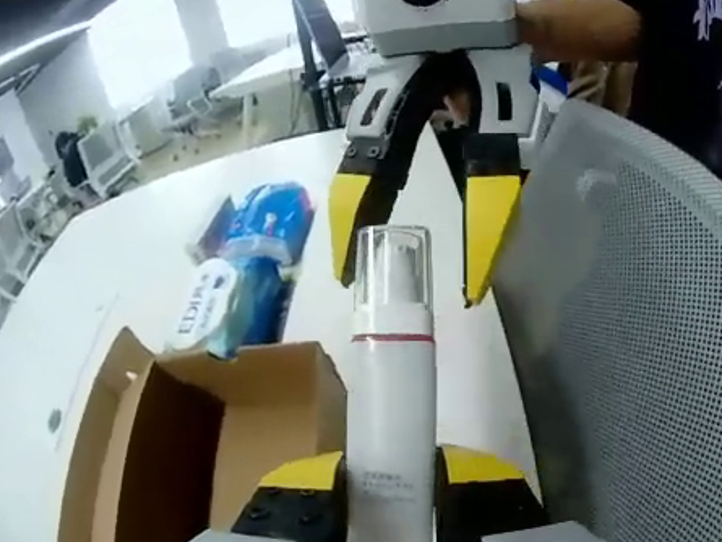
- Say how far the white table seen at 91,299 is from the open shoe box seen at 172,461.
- Roughly 0.447 m
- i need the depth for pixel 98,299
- Roughly 0.482 m
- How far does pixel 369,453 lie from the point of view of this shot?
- Roughly 0.095 m
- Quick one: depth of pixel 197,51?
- Roughly 3.587 m
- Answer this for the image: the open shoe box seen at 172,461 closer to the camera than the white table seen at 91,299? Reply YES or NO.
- YES
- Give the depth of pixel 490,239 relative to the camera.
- Roughly 0.120 m
